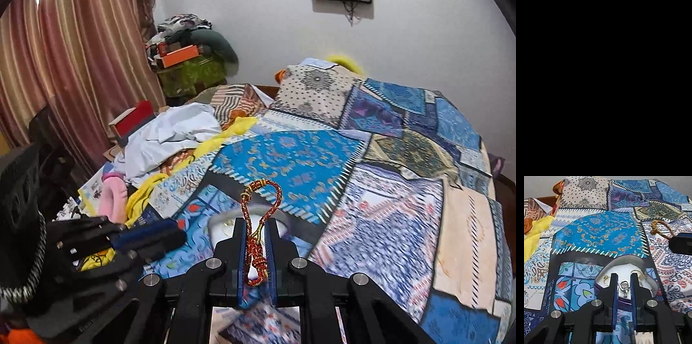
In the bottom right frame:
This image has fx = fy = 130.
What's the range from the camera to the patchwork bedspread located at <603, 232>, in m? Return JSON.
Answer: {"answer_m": 0.332}
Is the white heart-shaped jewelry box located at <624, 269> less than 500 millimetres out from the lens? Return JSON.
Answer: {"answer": true}
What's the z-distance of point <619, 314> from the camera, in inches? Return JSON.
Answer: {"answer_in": 7.7}
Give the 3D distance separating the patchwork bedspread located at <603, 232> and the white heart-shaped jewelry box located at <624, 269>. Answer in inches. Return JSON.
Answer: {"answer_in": 5.3}
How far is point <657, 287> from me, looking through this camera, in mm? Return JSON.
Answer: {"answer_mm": 197}
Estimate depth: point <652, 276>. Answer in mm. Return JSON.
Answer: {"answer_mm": 252}
